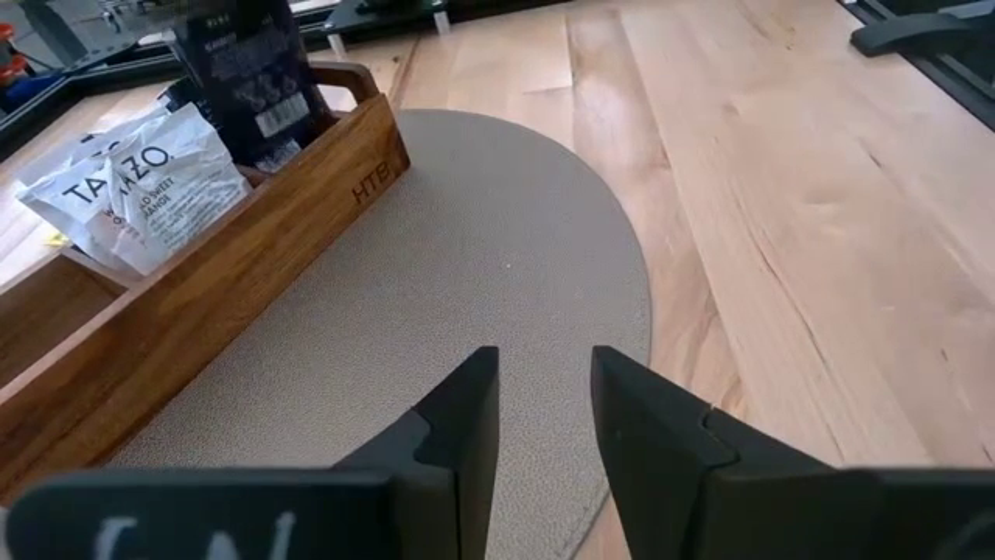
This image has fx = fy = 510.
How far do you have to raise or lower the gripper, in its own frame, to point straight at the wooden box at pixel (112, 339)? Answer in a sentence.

For the arm to point straight at the wooden box at pixel (112, 339), its up/down shift in the tool frame is 29 millimeters down.

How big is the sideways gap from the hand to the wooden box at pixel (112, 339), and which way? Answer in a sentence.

To be in line with the wooden box, the fingertips should slide 158 millimeters left.

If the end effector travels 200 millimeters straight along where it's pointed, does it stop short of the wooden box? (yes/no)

no

